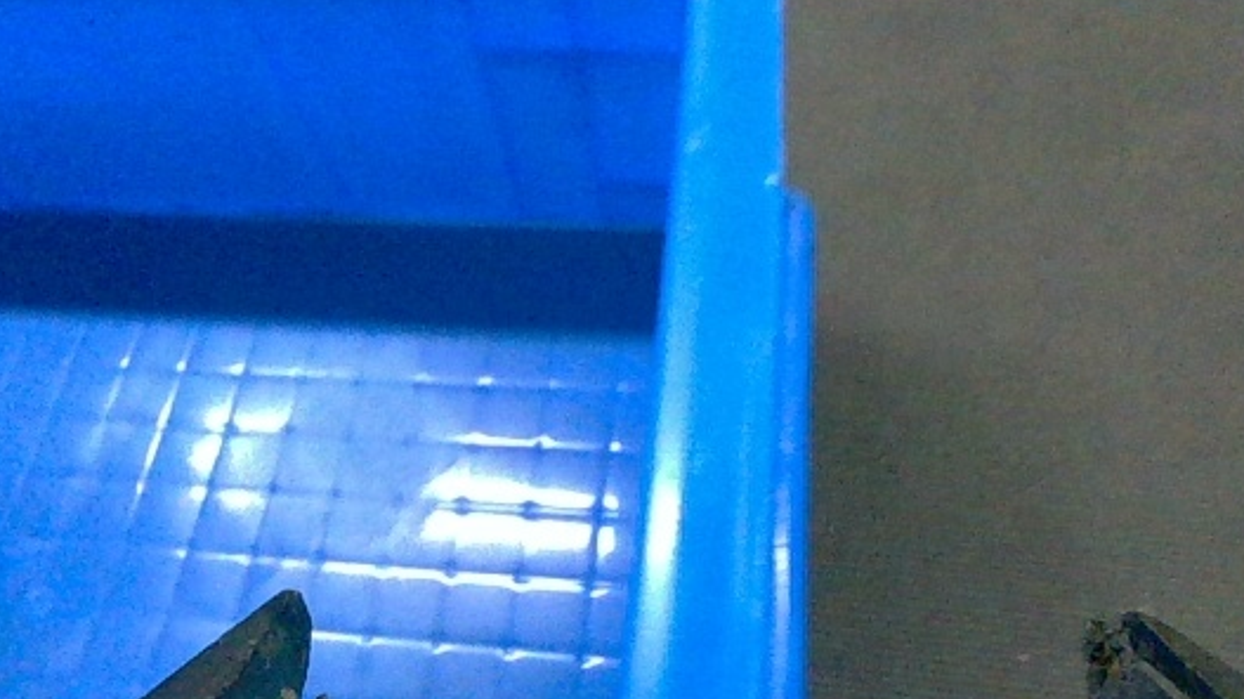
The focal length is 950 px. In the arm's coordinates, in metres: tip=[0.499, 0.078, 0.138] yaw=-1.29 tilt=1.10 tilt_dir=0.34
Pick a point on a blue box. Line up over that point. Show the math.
Blue box: pixel (319, 230)
Going straight down, the gripper lands at: (690, 625)
Offset right in the image ≈ -0.132 m
Offset up in the image ≈ 0.198 m
Image right, in the arm's axes = (cos(yaw), sin(yaw)) = (cos(-1.29), sin(-1.29)) = (0.277, -0.961)
Image up, in the arm's axes = (-sin(yaw), cos(yaw)) = (0.961, 0.277)
Move = offset right × image right + offset up × image up = -0.132 × (0.277, -0.961) + 0.198 × (0.961, 0.277) = (0.154, 0.182) m
Target = tip + move = (0.499, 0.078) + (0.154, 0.182) = (0.653, 0.260) m
Distance to move = √(0.154² + 0.182²) = 0.238 m
Lined up before moving (within 0.02 m)? 0.238 ≥ 0.02, so no
